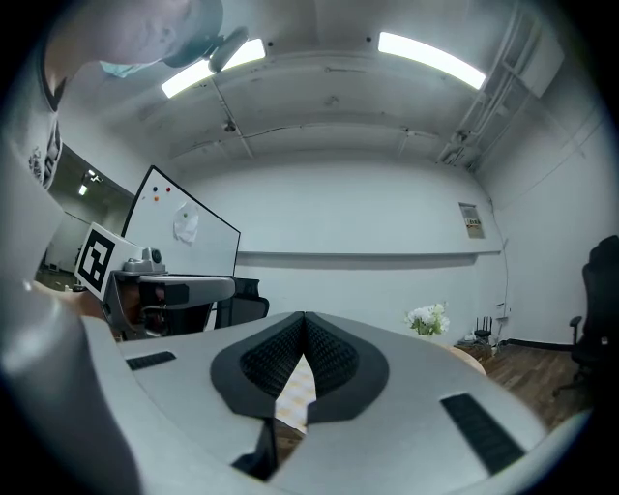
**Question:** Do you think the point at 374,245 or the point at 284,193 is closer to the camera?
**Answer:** The point at 374,245.

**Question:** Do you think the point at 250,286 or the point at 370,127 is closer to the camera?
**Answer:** The point at 250,286.

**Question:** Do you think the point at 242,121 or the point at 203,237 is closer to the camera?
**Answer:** The point at 203,237.

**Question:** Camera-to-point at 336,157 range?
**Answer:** ~1.91 metres.

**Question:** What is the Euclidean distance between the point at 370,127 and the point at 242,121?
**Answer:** ~1.81 metres.

